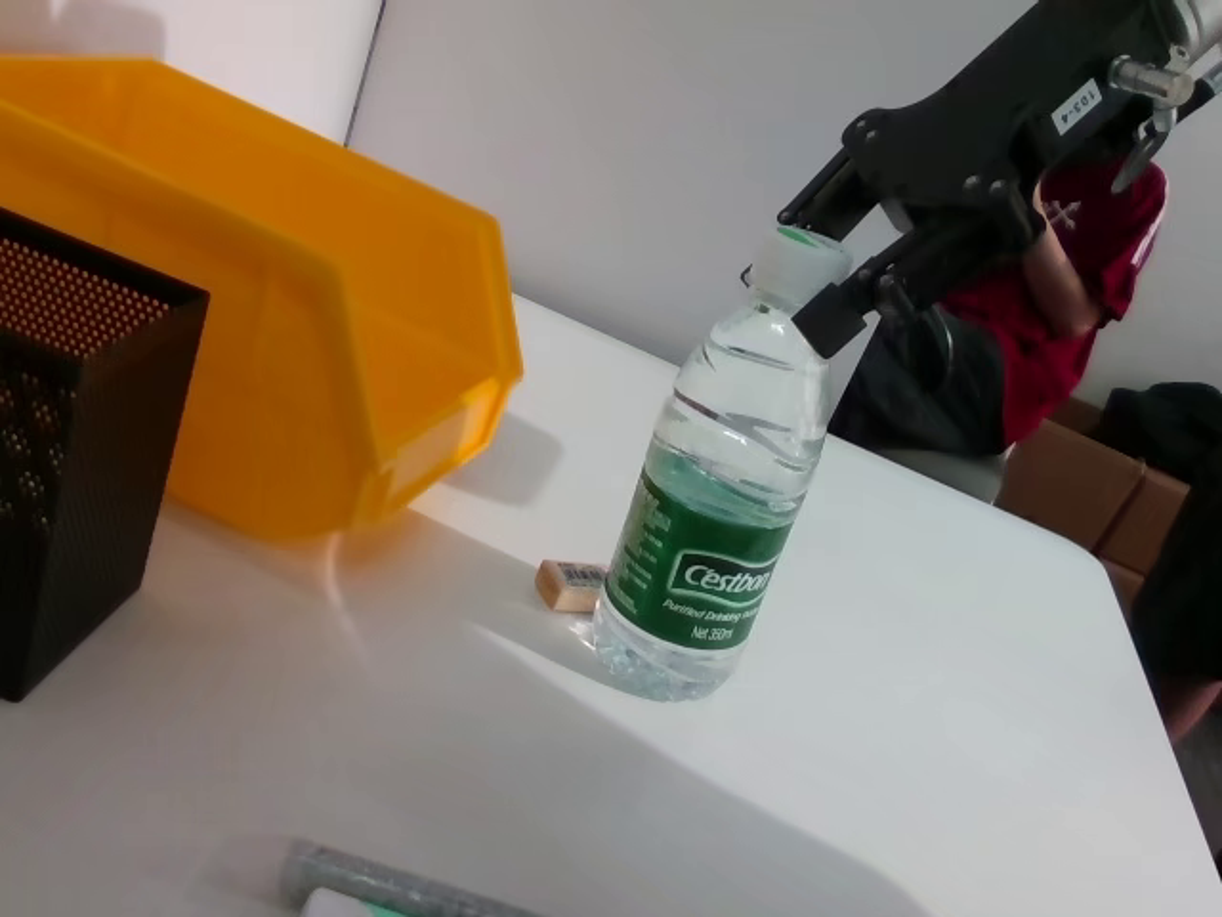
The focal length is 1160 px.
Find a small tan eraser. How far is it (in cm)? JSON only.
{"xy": [571, 585], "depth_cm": 46.7}
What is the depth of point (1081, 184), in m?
2.042
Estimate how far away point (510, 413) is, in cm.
63.1
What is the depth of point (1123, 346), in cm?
270.0
